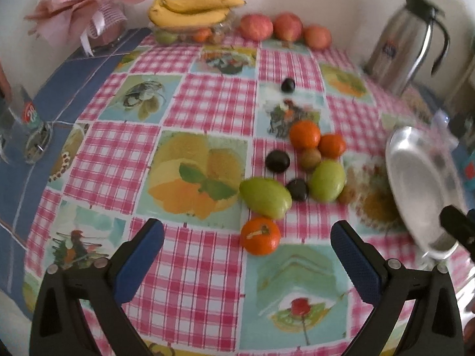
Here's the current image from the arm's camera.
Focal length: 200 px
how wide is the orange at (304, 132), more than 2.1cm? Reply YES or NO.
YES
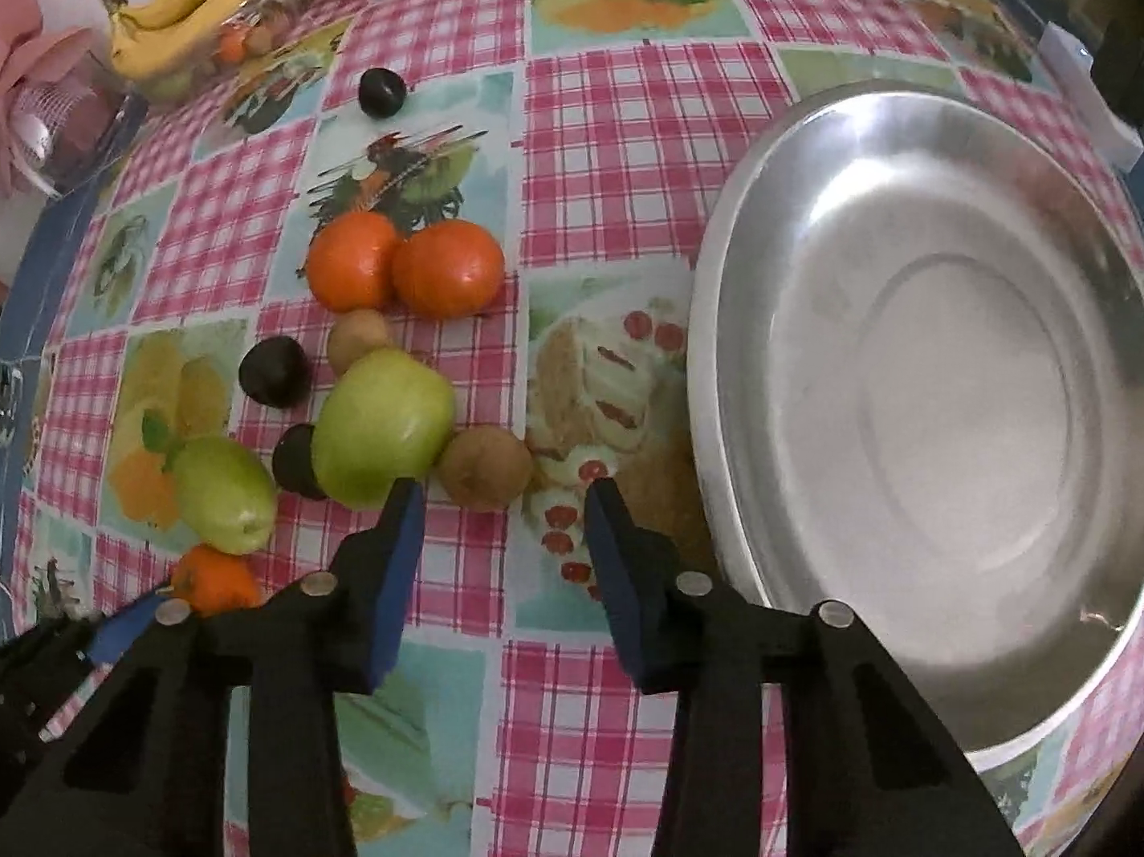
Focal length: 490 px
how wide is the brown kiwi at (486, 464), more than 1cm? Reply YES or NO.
YES
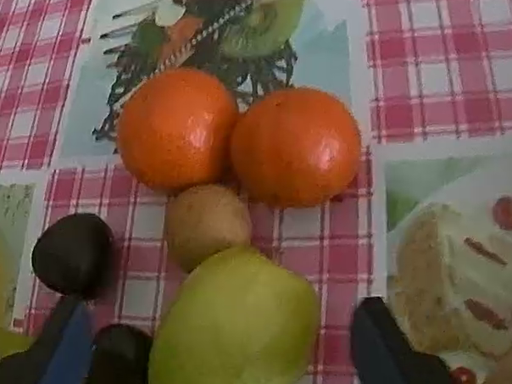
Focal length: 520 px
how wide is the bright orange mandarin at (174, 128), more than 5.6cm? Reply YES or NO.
NO
